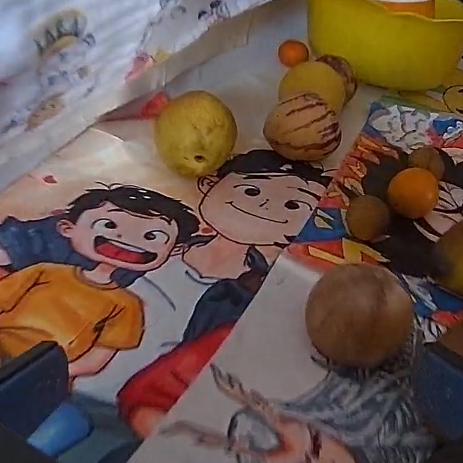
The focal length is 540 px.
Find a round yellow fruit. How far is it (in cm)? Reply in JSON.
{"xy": [197, 129], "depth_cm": 33.0}
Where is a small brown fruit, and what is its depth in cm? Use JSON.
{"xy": [358, 313], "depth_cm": 22.4}
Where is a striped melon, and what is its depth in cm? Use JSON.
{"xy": [302, 129], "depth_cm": 37.3}
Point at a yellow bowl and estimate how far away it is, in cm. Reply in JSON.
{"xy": [395, 51], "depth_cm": 49.9}
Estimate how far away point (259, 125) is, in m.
0.443
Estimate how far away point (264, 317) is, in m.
0.258
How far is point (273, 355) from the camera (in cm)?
23.9
